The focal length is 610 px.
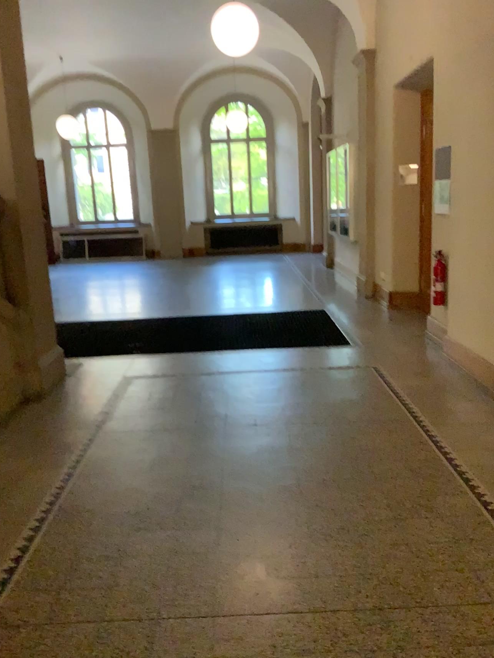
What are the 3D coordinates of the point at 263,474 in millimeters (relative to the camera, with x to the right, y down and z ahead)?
(85, 774, 3272)

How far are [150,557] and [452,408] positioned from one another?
236 cm

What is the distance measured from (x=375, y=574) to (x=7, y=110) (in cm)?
390

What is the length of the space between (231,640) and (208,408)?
7.54 ft

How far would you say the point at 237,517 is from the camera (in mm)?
2843

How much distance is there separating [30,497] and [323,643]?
5.66 feet

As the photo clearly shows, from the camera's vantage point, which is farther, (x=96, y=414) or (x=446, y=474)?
(x=96, y=414)

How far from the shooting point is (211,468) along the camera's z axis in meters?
3.37

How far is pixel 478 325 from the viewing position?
450 cm

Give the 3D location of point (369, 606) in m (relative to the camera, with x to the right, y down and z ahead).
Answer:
(0.44, 0.99, 2.21)

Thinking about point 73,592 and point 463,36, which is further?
point 463,36

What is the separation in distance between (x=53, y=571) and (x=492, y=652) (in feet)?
5.38

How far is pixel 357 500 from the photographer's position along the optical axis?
2.95 metres

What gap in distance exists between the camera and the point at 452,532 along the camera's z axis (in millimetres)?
2646

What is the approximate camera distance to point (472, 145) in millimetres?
4472

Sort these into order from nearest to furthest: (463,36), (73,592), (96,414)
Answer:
(73,592)
(96,414)
(463,36)

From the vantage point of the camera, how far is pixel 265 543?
263cm

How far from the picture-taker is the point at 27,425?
4132 mm

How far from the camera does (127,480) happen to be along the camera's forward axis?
10.7ft

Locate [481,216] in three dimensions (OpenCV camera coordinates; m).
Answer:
(1.68, -0.81, 4.38)

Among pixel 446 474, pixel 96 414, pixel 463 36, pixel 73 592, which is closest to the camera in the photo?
pixel 73 592

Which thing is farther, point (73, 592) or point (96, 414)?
point (96, 414)

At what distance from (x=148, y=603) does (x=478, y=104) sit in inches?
152
